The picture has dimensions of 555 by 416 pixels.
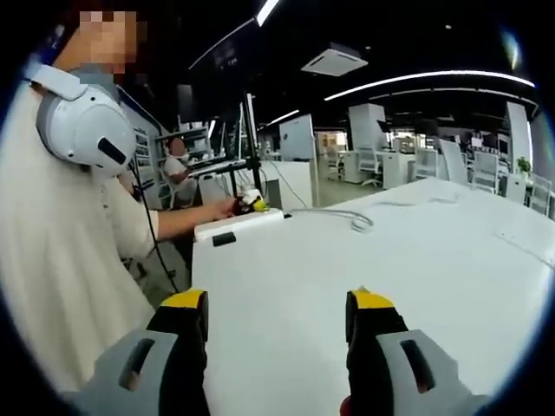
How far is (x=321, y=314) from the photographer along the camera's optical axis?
0.559 ft

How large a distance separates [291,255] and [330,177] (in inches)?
190.56

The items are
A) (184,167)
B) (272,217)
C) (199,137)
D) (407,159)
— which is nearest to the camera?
(272,217)

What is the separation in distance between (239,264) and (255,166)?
75.3 cm

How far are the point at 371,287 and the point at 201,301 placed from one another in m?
0.197

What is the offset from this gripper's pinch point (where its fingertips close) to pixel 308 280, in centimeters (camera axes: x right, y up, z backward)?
(3.1, -3.8, -10.1)

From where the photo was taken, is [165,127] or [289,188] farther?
[165,127]

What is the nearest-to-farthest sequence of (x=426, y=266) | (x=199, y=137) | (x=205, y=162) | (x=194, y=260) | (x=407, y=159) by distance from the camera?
(x=426, y=266), (x=194, y=260), (x=205, y=162), (x=407, y=159), (x=199, y=137)

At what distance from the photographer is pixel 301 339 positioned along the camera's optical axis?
0.143 m

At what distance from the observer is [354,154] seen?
375.3 cm

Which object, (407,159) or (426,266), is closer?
(426,266)

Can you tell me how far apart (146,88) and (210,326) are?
4.146 metres

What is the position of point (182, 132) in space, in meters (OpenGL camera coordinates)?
(-2.364, 1.967, -3.852)

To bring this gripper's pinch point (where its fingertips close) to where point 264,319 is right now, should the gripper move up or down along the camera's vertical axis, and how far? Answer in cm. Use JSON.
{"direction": "down", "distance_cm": 6.3}

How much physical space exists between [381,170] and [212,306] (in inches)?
155.48

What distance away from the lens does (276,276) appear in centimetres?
24.4

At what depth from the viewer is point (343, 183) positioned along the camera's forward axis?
4119 mm

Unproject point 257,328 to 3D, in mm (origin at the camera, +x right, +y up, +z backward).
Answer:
(-20, -122, -161)

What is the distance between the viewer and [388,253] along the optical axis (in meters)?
0.251

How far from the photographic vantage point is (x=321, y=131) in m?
4.694

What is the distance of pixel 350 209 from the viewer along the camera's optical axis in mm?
463

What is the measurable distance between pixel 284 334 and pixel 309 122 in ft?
7.691

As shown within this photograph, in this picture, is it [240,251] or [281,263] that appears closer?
[281,263]

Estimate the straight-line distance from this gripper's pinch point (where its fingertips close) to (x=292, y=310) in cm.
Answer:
7.8

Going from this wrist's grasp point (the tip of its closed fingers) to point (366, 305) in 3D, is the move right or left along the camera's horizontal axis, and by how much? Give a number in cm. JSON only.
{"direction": "right", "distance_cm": 3.8}

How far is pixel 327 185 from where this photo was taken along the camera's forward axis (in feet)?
13.236

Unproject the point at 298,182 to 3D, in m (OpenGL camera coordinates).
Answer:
(0.244, 0.312, -2.012)
